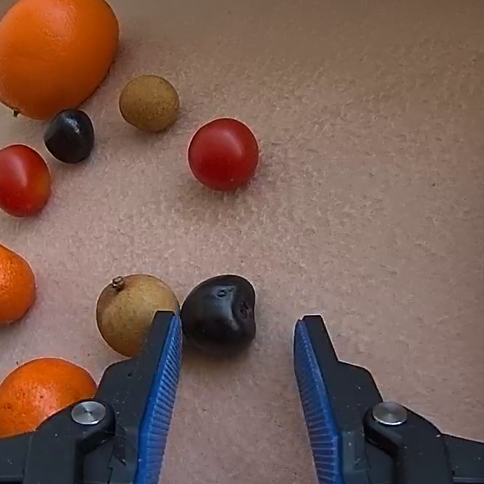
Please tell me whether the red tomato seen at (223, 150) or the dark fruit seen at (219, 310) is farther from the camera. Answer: the red tomato
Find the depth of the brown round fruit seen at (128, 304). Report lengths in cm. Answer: ~13 cm
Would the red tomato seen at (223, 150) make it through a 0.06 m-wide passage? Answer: yes
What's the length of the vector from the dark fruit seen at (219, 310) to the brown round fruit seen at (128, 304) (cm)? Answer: ~3 cm
